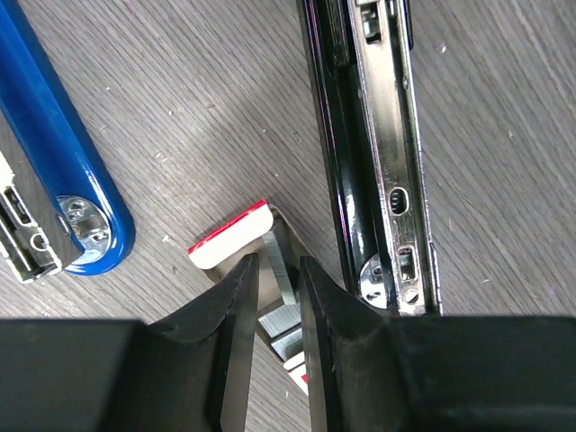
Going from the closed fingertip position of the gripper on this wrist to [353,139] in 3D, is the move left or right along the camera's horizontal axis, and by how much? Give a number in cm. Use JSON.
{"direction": "right", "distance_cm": 2.6}

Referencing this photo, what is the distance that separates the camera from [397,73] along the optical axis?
0.107m

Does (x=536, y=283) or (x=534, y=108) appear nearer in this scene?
(x=534, y=108)

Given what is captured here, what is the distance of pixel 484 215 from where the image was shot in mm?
152

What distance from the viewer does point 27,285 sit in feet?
0.498

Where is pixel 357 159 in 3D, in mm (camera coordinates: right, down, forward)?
(26, -21, 124)

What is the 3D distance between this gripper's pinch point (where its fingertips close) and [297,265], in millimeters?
10

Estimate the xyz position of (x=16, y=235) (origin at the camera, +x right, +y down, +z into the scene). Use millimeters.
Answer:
(-87, 5, 114)

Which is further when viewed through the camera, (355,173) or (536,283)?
(536,283)

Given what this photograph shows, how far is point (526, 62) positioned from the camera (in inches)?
5.22

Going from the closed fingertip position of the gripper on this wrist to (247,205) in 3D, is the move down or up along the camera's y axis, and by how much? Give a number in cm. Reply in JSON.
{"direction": "up", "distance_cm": 2.4}

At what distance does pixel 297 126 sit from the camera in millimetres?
136

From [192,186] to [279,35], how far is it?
0.065m

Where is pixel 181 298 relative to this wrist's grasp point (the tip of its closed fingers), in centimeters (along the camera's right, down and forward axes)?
(-4.3, 1.7, 0.8)

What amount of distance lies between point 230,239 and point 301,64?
0.234 feet

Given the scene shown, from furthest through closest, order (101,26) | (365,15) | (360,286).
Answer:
(360,286) → (101,26) → (365,15)

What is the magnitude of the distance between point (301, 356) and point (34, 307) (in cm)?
12.2

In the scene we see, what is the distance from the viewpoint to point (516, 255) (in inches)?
6.26

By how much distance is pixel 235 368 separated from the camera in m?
0.085

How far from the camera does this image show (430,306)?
0.426ft

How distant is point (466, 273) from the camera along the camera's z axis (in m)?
0.161

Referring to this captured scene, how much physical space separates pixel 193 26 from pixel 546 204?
0.161 meters

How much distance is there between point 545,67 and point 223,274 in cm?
15.2

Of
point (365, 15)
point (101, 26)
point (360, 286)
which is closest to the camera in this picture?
point (365, 15)

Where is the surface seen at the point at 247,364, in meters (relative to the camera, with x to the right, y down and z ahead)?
(-0.011, 0.046, 0.111)
